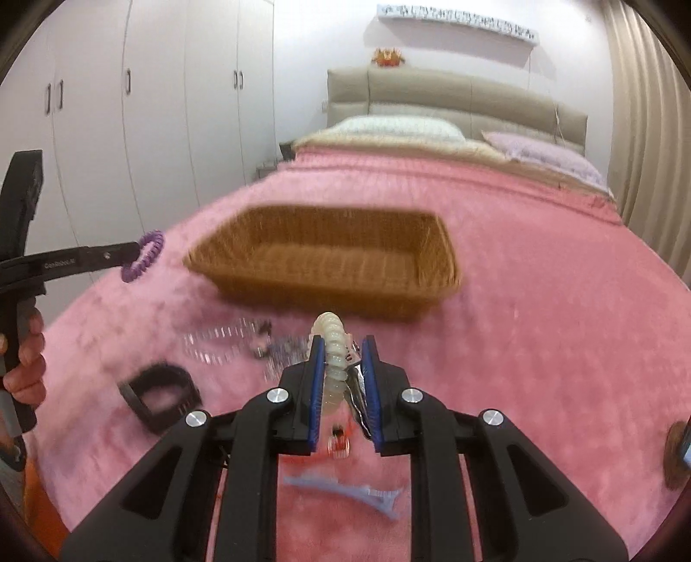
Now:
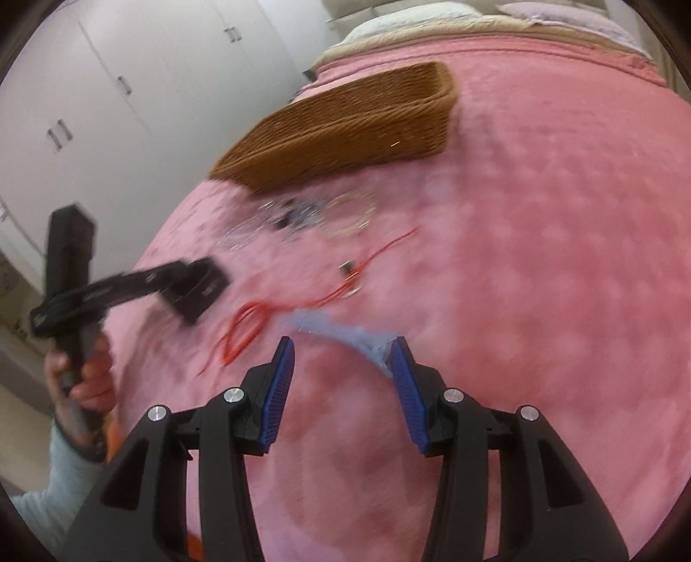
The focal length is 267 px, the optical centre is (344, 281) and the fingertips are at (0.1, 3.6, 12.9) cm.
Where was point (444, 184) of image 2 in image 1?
[425, 358]
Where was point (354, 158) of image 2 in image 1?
[341, 305]
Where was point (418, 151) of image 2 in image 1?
[405, 317]
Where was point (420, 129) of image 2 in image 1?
[414, 303]
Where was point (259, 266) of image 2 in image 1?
[237, 397]
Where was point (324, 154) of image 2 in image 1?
[312, 294]
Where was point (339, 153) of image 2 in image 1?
[328, 298]
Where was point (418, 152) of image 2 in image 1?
[404, 317]
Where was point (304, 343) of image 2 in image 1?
[299, 494]
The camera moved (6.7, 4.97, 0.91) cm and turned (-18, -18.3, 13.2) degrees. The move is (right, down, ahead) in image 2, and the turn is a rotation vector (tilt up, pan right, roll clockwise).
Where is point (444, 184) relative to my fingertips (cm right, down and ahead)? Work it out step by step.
Match in image 1: (425, 358)
Lens distortion: large, but it has little effect on this depth
Corrected for the turn = (425, 358) rotated by (18, 18.3, -13.2) degrees = (536, 244)
Parallax in x = 536 - 444 = 92 px
Pixels from centre = 536 - 344 = 192 px
Depth = (focal length · move right - pixels from centre · move ahead) / parallax = (267 · 6.7 - 192 · 0.91) / 92 = (1788.9 - 174.72) / 92 = 1614.18 / 92 = 17.5 cm
Right of the camera ≈ 7.3 cm
Down from the camera ≈ -7.1 cm
Offset = (right, down, depth) - fingertips = (7.3, -7.1, 17.5) - (0.1, 3.6, 12.9) = (7.2, -10.7, 4.6) cm
If I closed now, would that point be between the fingertips? no
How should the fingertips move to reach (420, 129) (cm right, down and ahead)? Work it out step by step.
Match in image 1: (414, 303)
Lens distortion: too large to triangulate
Depth ≈ 17.9 cm
Right of the camera ≈ 6.0 cm
Down from the camera ≈ -12.0 cm
Offset = (right, down, depth) - fingertips = (6.0, -12.0, 17.9) - (0.1, 3.6, 12.9) = (5.9, -15.6, 5.0) cm
If I closed now, would that point be between the fingertips? no
